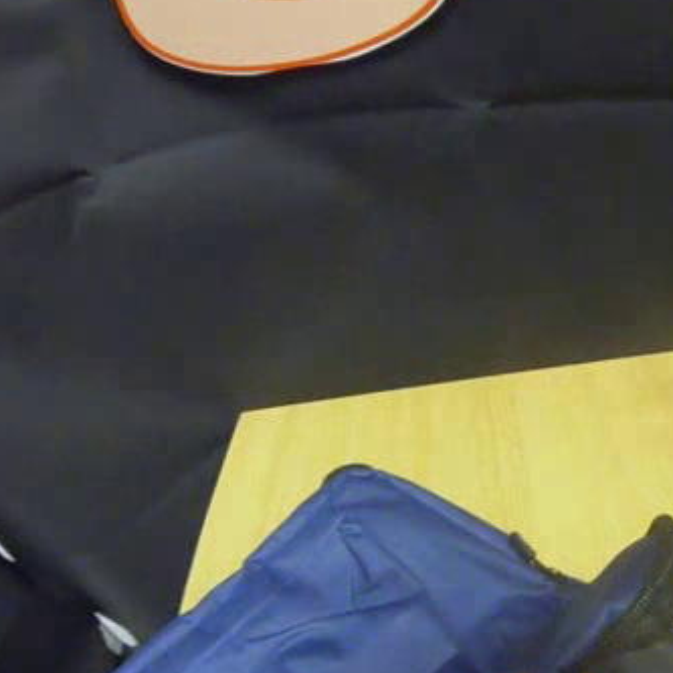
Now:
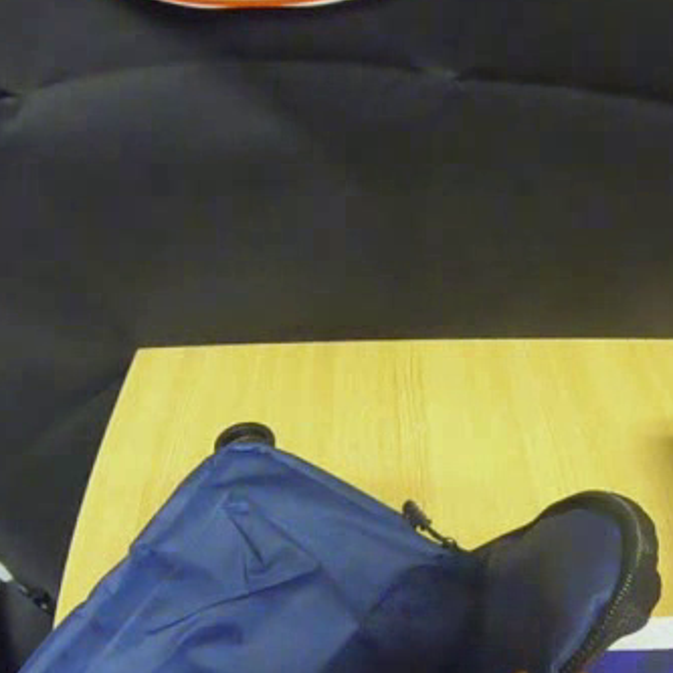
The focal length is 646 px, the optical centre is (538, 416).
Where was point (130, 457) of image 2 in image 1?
[239, 510]
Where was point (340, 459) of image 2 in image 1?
[446, 492]
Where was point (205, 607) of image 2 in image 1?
[309, 621]
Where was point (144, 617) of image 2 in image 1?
[248, 626]
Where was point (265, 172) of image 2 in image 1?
[334, 222]
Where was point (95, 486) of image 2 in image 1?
[207, 537]
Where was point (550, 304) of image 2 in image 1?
[629, 318]
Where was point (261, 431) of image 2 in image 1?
[368, 468]
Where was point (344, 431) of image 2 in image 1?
[445, 471]
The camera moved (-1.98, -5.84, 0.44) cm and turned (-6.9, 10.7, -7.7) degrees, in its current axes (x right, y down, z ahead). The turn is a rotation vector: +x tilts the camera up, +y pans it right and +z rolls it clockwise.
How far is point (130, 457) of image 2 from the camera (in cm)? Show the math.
Same point in image 1: (239, 510)
Lens distortion: too large to triangulate
Estimated depth ≈ 50.3 cm
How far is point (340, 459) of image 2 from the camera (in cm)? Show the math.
Same point in image 1: (446, 492)
Lens distortion: too large to triangulate
Estimated depth ≈ 54.7 cm
